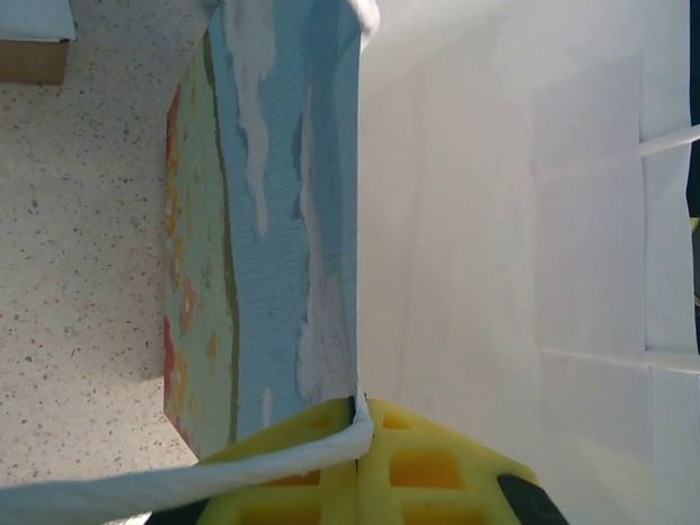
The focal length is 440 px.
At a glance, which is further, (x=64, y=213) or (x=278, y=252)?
(x=64, y=213)

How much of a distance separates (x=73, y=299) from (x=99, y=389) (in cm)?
6.7

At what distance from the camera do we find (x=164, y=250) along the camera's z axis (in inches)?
13.65

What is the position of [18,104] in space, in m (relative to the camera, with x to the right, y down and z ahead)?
(-0.229, -0.110, 0.302)

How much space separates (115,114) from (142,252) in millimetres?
109

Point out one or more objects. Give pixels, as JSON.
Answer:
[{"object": "bag", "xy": [498, 219]}]

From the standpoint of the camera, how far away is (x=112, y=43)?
34.2 cm

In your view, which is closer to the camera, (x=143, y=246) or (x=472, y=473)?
(x=472, y=473)

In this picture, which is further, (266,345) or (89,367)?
(89,367)

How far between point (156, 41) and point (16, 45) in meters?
0.12

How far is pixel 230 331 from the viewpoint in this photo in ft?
0.63

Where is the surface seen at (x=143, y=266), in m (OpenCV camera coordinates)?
(-0.159, 0.003, 0.338)

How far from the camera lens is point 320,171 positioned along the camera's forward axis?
119 mm

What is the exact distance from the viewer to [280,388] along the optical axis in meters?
0.14

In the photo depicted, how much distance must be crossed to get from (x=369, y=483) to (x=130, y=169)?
13.58 inches

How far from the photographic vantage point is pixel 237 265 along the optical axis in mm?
184

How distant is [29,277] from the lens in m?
0.29

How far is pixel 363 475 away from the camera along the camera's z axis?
0.204 feet
